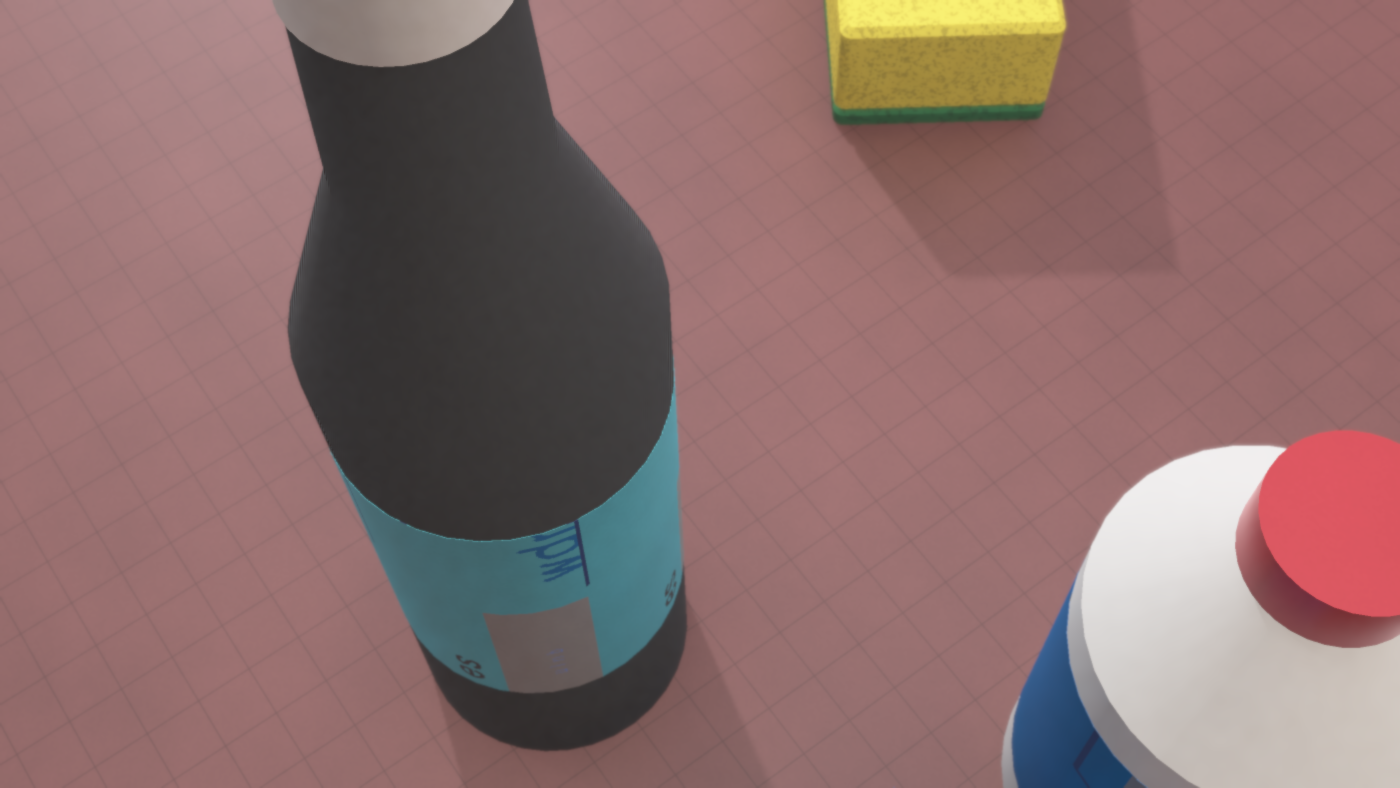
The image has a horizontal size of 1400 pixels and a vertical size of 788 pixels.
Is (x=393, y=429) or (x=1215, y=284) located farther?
(x=1215, y=284)

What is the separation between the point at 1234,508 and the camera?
0.27 metres

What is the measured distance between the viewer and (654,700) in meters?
0.37

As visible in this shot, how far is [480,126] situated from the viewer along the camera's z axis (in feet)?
0.67

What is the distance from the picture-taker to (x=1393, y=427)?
0.41m

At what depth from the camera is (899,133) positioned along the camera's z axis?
1.479ft

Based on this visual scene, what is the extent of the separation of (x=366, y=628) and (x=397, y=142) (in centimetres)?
20.5

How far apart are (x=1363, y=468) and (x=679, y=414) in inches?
7.48

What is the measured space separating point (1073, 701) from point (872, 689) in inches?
3.38

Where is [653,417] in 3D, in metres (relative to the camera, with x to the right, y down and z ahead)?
(-0.007, 0.004, 0.269)

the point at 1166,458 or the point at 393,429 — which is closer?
the point at 393,429

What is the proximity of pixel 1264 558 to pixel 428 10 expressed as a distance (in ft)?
0.48

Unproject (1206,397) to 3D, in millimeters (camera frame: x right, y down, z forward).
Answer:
(124, 1, 411)

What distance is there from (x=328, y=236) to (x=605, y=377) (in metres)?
0.04

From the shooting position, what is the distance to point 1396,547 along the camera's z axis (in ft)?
0.81

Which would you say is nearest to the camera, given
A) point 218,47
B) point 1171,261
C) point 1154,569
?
point 1154,569

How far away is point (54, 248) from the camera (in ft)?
1.43

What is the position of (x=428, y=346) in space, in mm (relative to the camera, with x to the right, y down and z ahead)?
(-38, -7, 233)

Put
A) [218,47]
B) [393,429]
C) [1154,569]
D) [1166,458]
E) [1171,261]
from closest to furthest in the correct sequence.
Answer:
[393,429] < [1154,569] < [1166,458] < [1171,261] < [218,47]

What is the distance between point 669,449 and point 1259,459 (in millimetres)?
101

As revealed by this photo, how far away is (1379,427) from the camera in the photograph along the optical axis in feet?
1.33

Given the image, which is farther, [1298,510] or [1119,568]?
[1119,568]

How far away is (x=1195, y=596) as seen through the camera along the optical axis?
26.7cm
